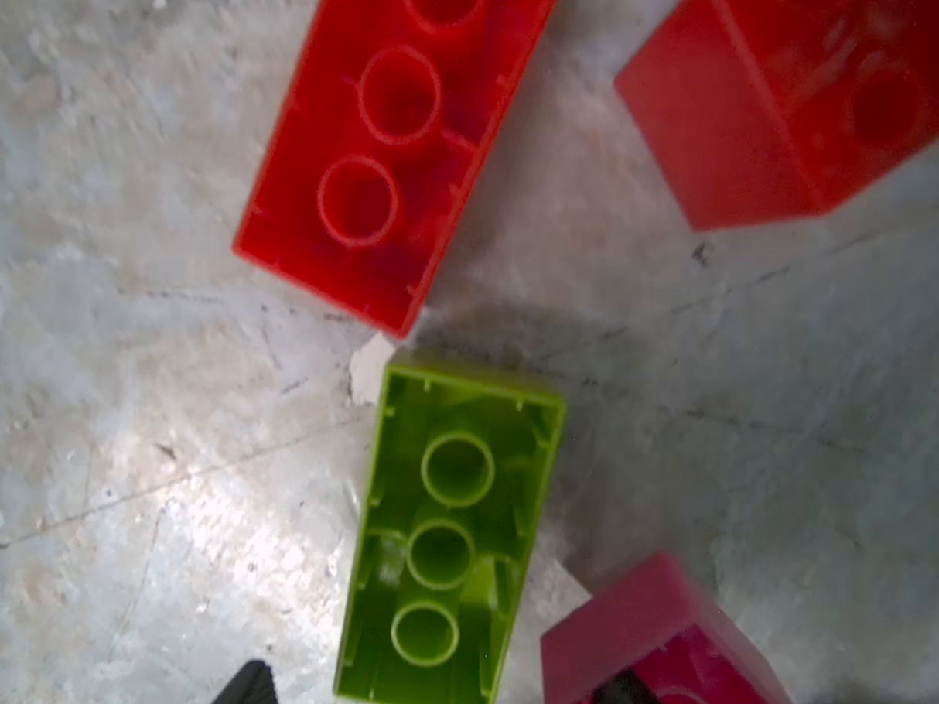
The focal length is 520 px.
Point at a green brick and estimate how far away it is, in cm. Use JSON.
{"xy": [467, 425], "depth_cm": 9.3}
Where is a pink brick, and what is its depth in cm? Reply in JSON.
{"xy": [653, 628], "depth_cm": 9.1}
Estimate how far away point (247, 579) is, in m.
0.125
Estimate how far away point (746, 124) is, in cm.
7.2
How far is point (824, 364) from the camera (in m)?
0.111
